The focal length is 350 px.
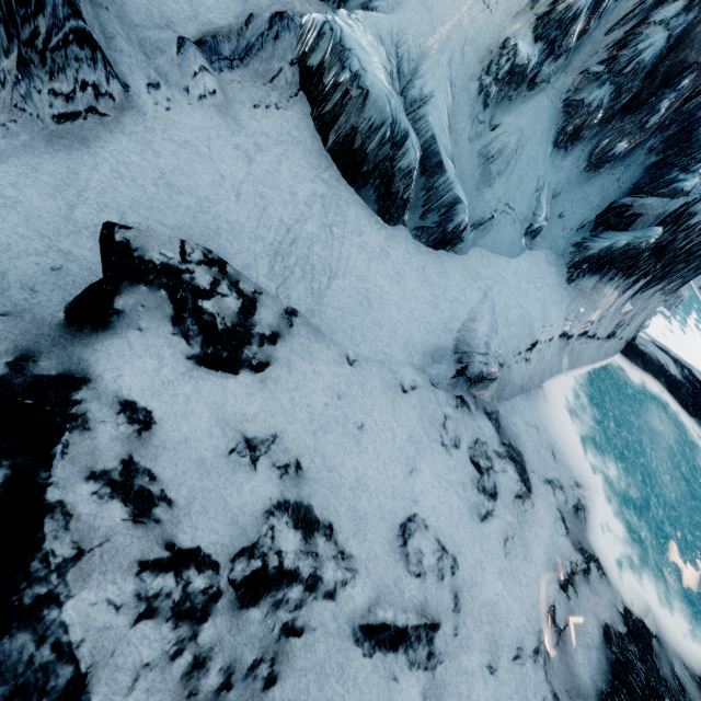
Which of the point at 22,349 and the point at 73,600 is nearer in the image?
the point at 73,600

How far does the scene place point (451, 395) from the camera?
7289 mm

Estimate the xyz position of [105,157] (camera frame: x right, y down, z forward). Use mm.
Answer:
(-3337, -2635, 4777)

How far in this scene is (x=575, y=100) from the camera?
7.78 meters

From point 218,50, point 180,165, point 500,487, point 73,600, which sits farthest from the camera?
point 500,487

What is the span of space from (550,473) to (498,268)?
510cm

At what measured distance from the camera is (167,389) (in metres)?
4.45

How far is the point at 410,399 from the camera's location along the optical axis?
6.68 metres

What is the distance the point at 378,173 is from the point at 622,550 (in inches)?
437

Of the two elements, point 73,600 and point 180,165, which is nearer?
point 73,600

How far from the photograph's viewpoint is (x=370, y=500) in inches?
213

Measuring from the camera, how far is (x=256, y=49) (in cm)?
585

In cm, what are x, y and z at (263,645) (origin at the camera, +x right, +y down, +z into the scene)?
(-96, 326, 387)

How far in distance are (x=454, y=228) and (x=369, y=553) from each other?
6190mm

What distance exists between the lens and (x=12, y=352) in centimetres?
396

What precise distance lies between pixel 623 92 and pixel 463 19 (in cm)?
397

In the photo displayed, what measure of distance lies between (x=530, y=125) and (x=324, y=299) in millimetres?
6339

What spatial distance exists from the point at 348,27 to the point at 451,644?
9.77m

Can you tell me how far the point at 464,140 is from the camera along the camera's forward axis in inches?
299

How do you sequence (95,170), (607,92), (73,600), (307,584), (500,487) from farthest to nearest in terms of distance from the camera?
(607,92)
(500,487)
(95,170)
(307,584)
(73,600)

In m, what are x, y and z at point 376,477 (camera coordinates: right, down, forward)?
(0.41, 2.04, 5.64)

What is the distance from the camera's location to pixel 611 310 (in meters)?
11.5

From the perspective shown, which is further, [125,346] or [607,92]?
[607,92]
